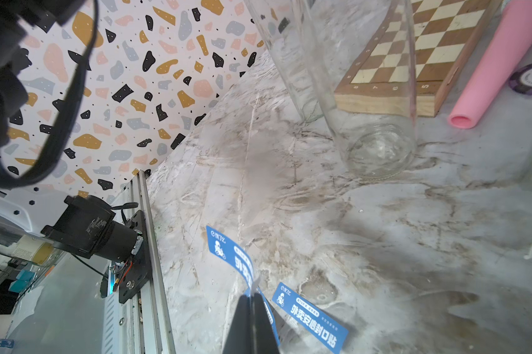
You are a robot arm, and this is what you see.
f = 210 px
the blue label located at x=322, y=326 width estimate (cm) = 2.0
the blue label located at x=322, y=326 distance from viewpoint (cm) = 18.2
